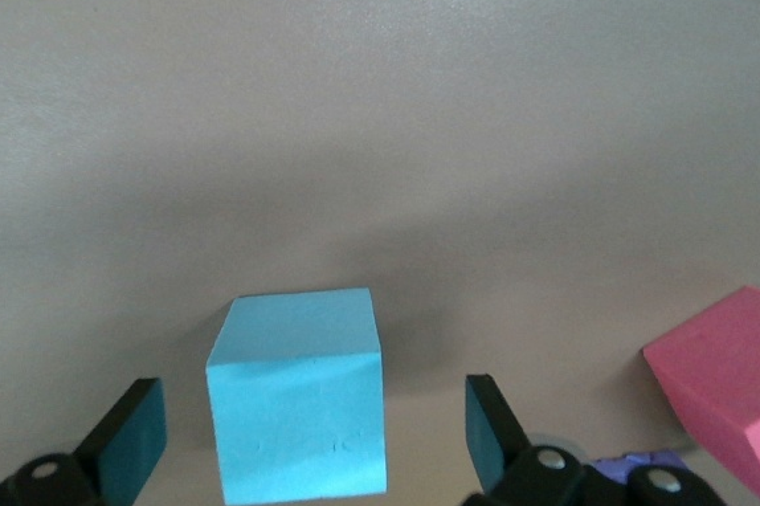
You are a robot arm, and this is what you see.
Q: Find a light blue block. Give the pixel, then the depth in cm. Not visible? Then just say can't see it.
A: x=297, y=398, 18 cm
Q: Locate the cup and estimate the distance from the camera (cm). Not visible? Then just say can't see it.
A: can't see it
